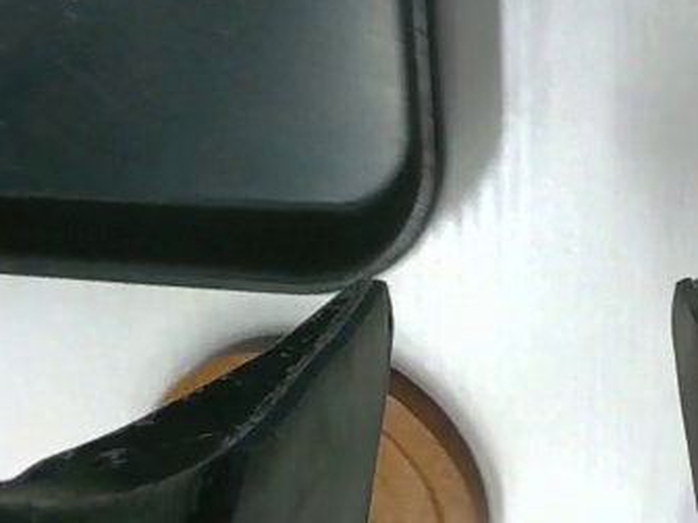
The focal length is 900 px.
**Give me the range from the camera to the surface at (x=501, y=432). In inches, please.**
About 9.9 inches.

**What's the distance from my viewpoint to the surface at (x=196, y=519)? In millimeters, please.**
About 71 millimeters.

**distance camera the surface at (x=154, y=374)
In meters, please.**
About 0.293 meters.

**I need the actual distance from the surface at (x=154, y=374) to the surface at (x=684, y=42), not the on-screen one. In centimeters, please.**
About 18.6 centimeters.

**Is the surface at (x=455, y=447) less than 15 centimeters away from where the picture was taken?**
No.

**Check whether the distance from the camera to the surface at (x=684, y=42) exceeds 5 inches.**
Yes.

